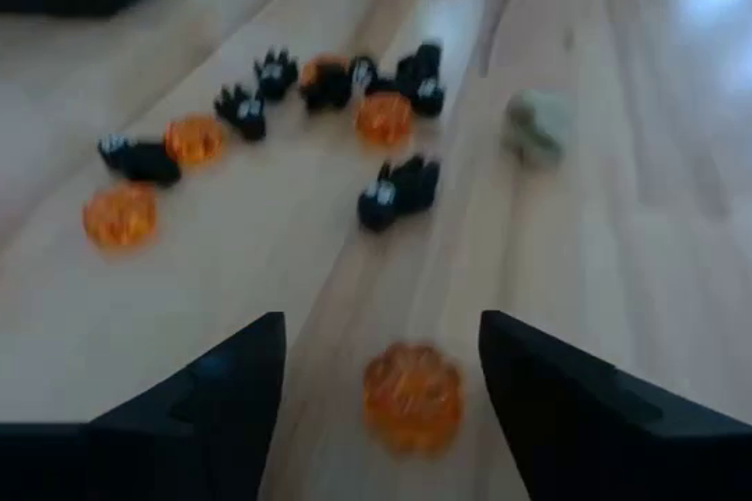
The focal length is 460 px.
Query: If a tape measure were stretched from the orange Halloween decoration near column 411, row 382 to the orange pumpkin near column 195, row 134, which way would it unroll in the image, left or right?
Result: left
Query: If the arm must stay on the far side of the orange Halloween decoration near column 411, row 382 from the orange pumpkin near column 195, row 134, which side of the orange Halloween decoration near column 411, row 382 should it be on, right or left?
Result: right
